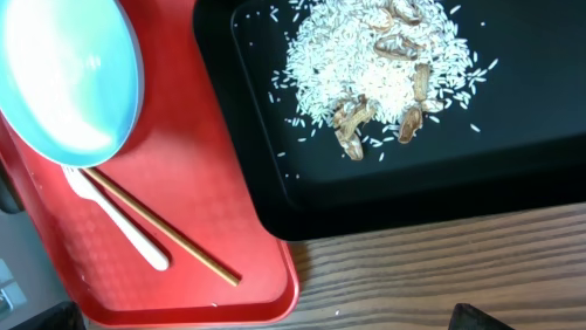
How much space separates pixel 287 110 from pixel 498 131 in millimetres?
144

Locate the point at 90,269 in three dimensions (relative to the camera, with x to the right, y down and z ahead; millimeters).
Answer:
(-237, 122, 421)

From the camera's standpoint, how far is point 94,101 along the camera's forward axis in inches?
13.46

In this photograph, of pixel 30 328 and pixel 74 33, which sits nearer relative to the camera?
pixel 30 328

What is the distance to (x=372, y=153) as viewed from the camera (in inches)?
11.19

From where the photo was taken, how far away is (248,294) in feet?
1.18

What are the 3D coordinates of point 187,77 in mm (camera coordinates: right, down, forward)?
(-87, -72, 311)

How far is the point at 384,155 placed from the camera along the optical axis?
28.2 cm

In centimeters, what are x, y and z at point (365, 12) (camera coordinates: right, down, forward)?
(4.7, -9.9, 25.5)

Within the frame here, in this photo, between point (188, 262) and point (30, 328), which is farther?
point (188, 262)

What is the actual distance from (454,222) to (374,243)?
0.06 metres

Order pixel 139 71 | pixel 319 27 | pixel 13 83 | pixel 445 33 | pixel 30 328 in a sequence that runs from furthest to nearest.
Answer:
pixel 13 83, pixel 139 71, pixel 319 27, pixel 445 33, pixel 30 328

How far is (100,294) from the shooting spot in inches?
16.92

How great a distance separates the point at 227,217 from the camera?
34.1cm

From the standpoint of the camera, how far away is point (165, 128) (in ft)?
1.09

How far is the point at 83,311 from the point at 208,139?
286 millimetres

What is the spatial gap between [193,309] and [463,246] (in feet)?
0.88

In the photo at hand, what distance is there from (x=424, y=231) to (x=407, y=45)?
136 millimetres

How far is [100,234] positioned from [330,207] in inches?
10.33

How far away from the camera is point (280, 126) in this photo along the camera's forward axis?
29.9cm

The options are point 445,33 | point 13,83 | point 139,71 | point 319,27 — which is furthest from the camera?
point 13,83

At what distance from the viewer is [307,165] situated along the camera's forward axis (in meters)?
0.30

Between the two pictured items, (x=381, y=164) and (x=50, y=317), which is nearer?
(x=50, y=317)
